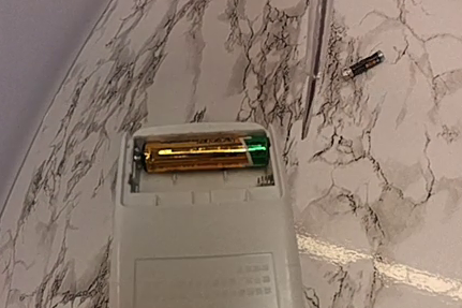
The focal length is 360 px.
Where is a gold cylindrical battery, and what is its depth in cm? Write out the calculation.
Position in the image: (197, 152)
Edge pixels: (142, 155), (269, 149)
Apparent span = sqrt((269 - 142)^2 + (155 - 149)^2) = 127 px
True span: about 4.2 cm
Depth = focal length * true span / apparent span = 360 * 4.2 / 127 = 11.9 cm
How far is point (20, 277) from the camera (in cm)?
43.5
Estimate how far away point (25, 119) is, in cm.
57.0
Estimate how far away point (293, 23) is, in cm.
35.9
